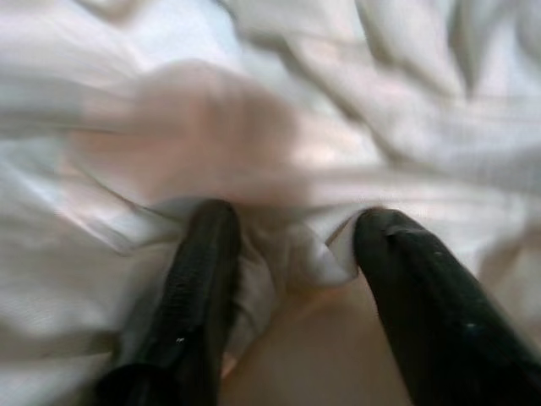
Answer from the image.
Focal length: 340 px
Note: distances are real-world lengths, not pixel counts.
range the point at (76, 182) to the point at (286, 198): 2.3 inches
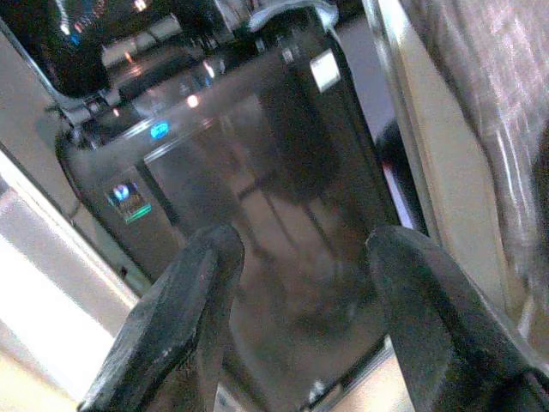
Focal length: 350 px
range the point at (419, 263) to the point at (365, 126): 25.0 inches
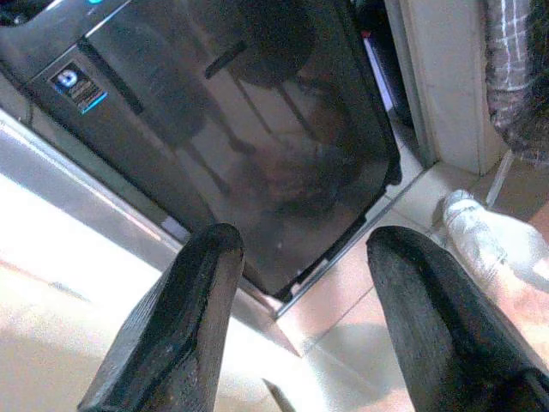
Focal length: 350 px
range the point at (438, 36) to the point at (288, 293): 26.8 inches
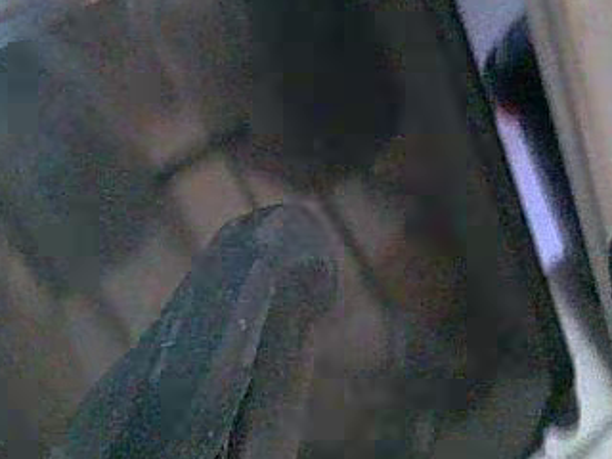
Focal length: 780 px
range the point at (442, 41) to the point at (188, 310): 23.7 inches
